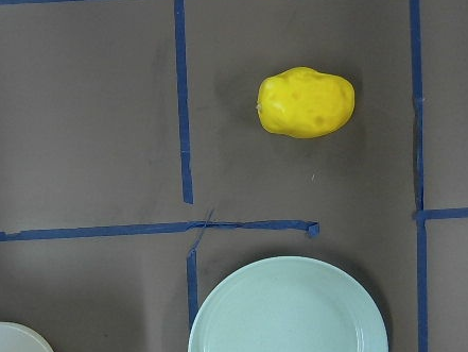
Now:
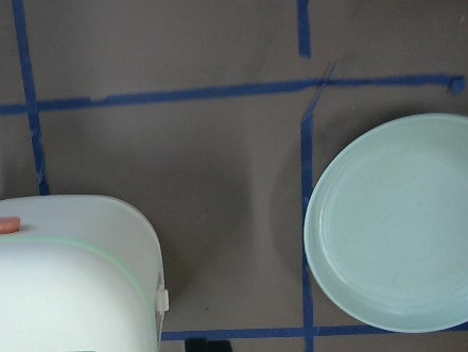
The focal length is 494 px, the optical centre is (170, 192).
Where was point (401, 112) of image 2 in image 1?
[269, 251]
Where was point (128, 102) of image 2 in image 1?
[38, 237]
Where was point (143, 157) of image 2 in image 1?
[50, 286]
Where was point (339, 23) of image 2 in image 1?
[214, 178]
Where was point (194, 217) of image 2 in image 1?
[95, 341]
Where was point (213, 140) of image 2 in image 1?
[112, 272]
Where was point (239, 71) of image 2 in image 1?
[134, 214]
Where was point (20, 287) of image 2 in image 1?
out of view
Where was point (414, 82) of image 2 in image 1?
[278, 227]
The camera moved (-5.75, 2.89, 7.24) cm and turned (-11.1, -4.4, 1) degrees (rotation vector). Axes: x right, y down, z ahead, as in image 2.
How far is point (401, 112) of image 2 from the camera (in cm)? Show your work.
Match in image 1: (269, 251)
Lens distortion: small
Without the rotation = (269, 251) rotated by (11.1, 4.4, -1) degrees = (309, 153)
Parallax in x = 309 − 401 = -92 px
Pixels from centre = 309 − 170 = 139 px
Depth = (focal length × move right − pixels from centre × move ahead) / parallax = (494 × (-5.75) − 139 × 7.24) / (-92) = (-2840.5 − 1006.36) / (-92) = -3846.86 / (-92) = 41.8 cm
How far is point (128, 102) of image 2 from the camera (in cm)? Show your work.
Match in image 1: (38, 237)
Lens distortion: small
Without the rotation = (38, 237) rotated by (11.1, 4.4, -1) degrees = (78, 143)
Parallax in x = 78 − 128 = -50 px
Pixels from centre = 78 − 170 = -92 px
Depth = (focal length × move right − pixels from centre × move ahead) / parallax = (494 × (-5.75) − (-92) × 7.24) / (-50) = (-2840.5 − (-666.08)) / (-50) = -2174.42 / (-50) = 43.5 cm
